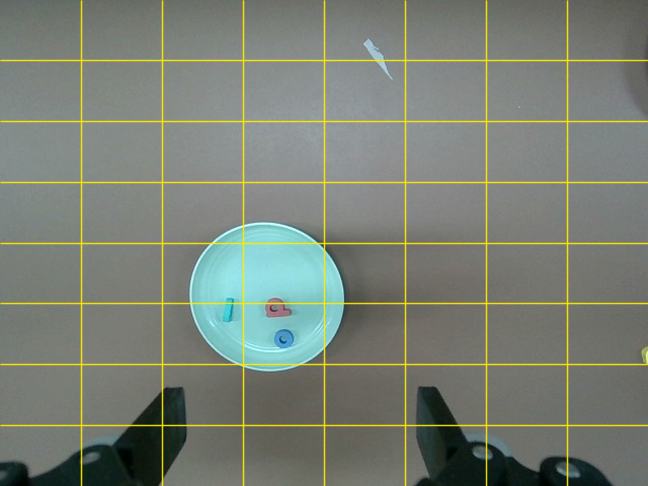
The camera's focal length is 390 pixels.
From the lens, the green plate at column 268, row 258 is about 51 cm away.
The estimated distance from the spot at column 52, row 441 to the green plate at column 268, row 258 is 43 cm.
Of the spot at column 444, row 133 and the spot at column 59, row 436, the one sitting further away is the spot at column 59, row 436.
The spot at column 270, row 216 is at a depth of 51 cm.
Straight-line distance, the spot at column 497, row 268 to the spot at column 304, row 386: 31 cm.
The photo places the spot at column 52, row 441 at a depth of 58 cm.
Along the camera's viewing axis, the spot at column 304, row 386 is 55 cm out.
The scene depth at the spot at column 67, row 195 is 51 cm.
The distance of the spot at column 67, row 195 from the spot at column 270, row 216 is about 27 cm.
